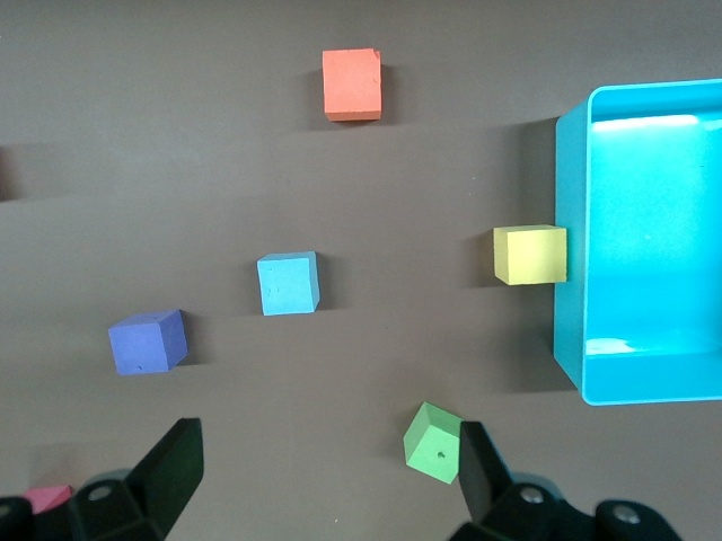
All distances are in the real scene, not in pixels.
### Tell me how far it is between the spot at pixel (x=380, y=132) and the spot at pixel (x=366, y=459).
Close to 42.6 cm.

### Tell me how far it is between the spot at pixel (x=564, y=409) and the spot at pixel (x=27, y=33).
Close to 80.1 cm.

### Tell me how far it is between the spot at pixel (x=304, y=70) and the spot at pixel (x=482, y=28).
Close to 20.8 cm.

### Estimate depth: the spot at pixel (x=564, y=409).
Maybe 57.0 cm.

